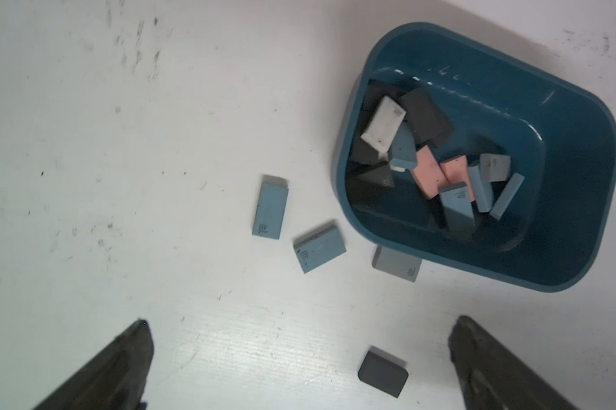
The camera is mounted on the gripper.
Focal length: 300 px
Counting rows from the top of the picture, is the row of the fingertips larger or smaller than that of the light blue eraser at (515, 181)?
The row number is larger for the fingertips.

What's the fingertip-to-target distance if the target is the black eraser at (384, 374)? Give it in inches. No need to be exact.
The gap is 10 in.

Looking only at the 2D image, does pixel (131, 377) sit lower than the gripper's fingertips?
Yes.

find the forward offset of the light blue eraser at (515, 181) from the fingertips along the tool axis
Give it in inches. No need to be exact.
Close to 8 in.

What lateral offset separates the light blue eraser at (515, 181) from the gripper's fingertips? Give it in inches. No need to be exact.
It comes to 8 in right.

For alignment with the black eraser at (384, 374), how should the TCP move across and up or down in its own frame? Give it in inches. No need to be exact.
It's 3 in right and 8 in down in the gripper's frame.

